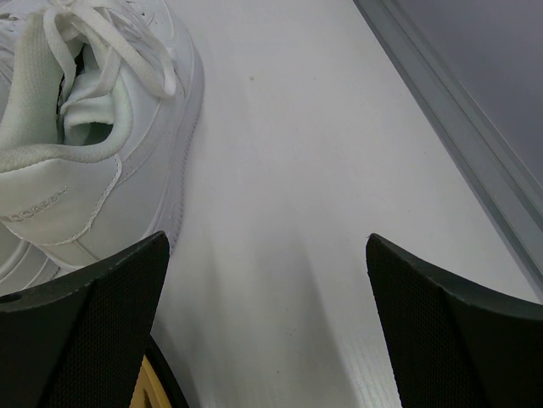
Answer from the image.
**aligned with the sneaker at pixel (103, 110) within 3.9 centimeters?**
Nope.

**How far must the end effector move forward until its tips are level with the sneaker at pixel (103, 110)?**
0.079 meters along the approach axis.

